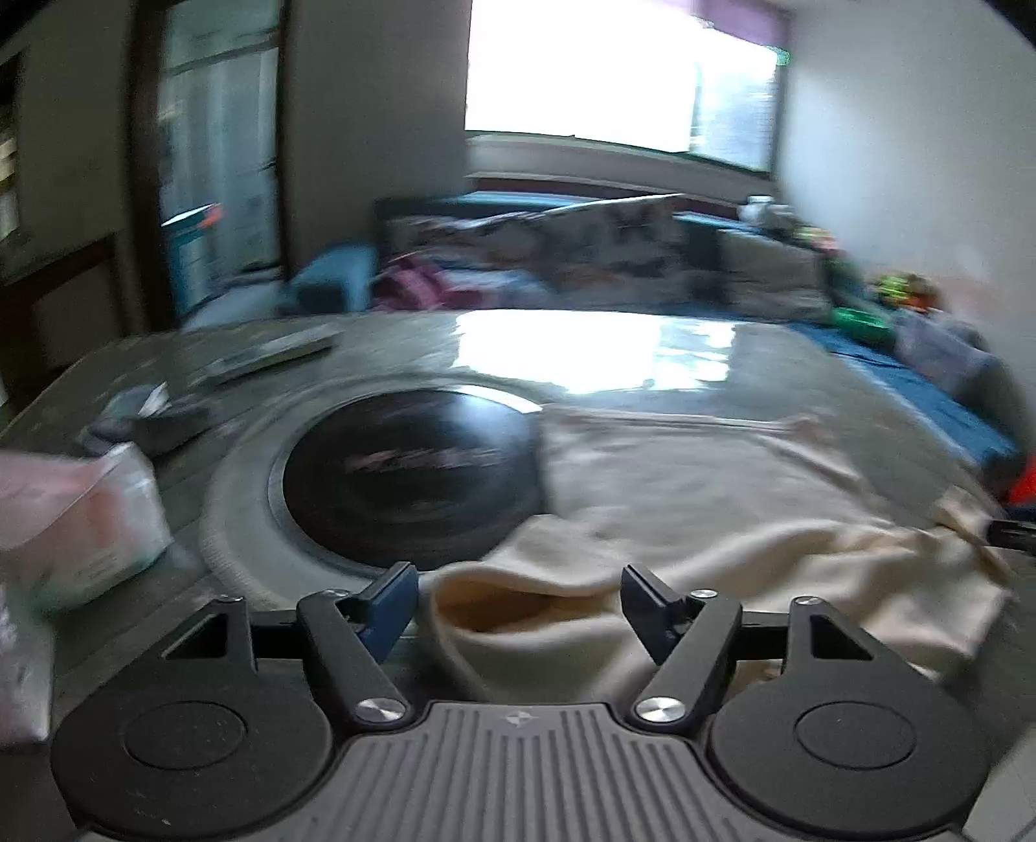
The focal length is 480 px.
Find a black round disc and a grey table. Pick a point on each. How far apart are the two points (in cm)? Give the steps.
Black round disc: pixel (408, 473), depth ≈ 35.9 cm
Grey table: pixel (583, 350), depth ≈ 56.2 cm
Offset across the image ≈ 21.1 cm
Depth offset = 56.2 − 35.9 = 20.3 cm
Straight-line distance = √(offset across the image² + depth offset²) = √(21.1² + 20.3²) = 29.3 cm
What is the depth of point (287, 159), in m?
1.559
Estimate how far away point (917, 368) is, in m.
1.537
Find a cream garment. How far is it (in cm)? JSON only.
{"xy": [713, 506], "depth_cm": 33.4}
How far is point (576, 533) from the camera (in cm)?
29.6
